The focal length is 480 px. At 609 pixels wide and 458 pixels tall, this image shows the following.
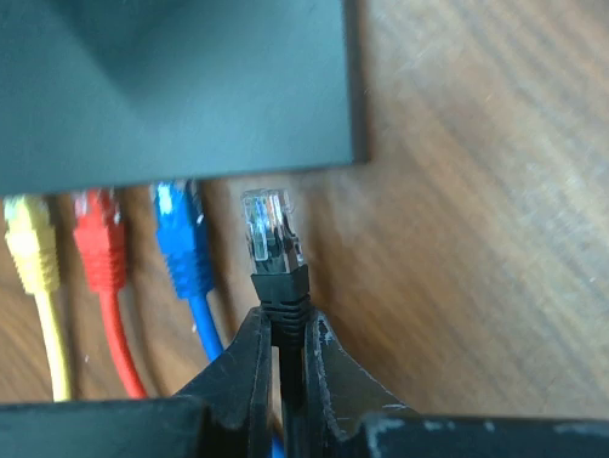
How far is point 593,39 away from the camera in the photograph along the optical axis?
0.398 feet

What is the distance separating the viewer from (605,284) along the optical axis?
0.13 meters

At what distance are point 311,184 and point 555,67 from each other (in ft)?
0.23

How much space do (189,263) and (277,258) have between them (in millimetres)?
34

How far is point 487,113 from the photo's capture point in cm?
13.0

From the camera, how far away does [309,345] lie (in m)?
0.11

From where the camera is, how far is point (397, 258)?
142mm

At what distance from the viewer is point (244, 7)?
118 millimetres

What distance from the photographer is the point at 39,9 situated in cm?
13.2

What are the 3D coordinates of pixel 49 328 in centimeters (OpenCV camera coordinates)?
(-9.2, 3.6, 16.8)

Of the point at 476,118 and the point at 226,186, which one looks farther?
the point at 226,186

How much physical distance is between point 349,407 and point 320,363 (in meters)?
0.02

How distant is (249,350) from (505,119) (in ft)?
0.29

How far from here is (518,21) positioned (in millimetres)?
125

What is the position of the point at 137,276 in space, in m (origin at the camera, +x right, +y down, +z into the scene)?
(-0.059, 0.017, 0.166)

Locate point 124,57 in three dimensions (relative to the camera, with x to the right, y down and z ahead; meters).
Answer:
(-0.048, -0.045, 0.128)

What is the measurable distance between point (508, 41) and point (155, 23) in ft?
0.30

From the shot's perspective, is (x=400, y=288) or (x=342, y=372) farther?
(x=400, y=288)

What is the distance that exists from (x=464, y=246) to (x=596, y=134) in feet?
0.14

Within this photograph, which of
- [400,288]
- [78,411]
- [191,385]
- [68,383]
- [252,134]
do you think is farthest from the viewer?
[68,383]

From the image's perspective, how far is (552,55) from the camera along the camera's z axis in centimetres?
12.4

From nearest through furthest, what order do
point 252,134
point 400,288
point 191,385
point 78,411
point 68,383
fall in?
point 78,411 < point 191,385 < point 252,134 < point 400,288 < point 68,383
